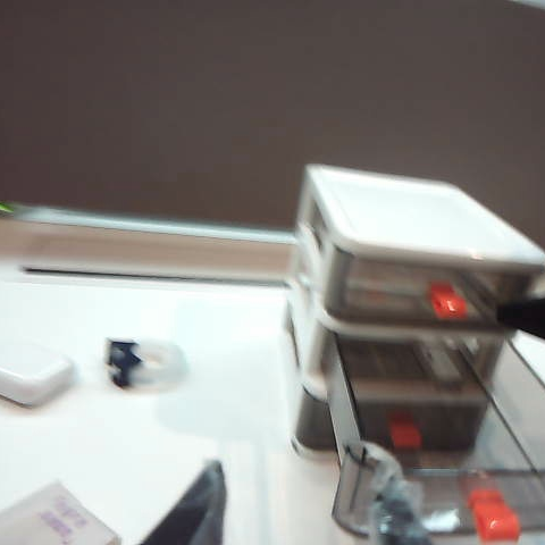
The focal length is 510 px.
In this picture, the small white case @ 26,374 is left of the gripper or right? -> From what I can see, left.
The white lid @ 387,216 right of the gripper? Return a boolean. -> true
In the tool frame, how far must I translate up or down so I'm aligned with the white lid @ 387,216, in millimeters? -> The up/down offset of the white lid @ 387,216 from the tool axis, in the end effector's frame, is 51 mm down.
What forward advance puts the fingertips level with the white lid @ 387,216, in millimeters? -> Around 250 mm forward.
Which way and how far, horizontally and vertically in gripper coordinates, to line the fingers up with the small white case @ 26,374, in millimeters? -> The gripper should go 202 mm left and 139 mm down.
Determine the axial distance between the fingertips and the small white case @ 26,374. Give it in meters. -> It's 0.195 m.
